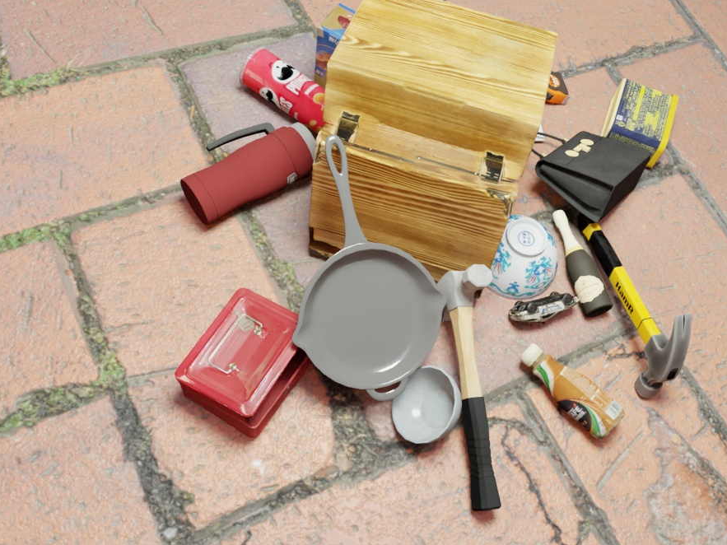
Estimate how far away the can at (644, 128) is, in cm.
135.6
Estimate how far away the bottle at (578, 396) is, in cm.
110.0
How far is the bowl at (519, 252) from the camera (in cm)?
118.1
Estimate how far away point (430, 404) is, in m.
1.015
